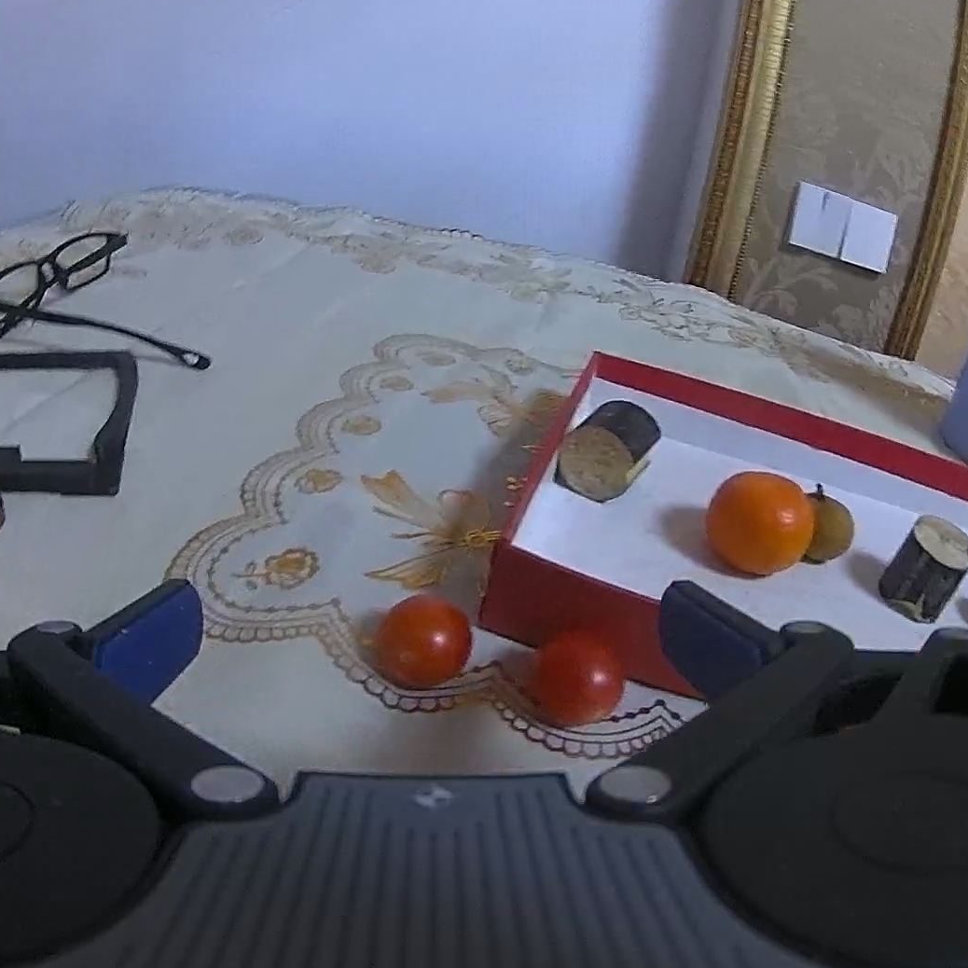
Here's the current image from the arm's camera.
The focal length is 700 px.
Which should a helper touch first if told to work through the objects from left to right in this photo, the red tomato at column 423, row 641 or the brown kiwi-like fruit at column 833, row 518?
the red tomato
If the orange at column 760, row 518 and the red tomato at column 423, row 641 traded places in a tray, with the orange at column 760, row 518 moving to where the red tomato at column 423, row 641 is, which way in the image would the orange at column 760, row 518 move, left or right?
left
